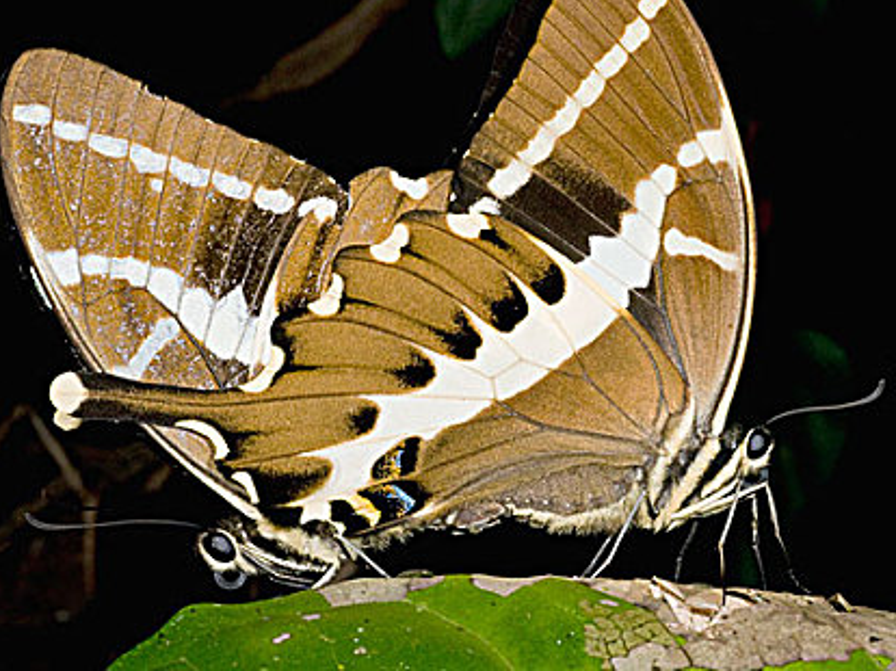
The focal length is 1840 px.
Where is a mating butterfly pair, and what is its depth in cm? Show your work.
Pixel: (416, 293)
Edge pixels: (53, 306), (747, 286)
Apparent span = sqrt((747 - 53)**2 + (306 - 286)**2) = 694 px
Real span ~ 7.0 cm
Depth = focal length * real span / apparent span = 1840 * 7.0 / 694 = 18.6 cm
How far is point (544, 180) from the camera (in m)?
0.18
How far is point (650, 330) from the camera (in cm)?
18.5
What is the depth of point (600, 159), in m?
0.18
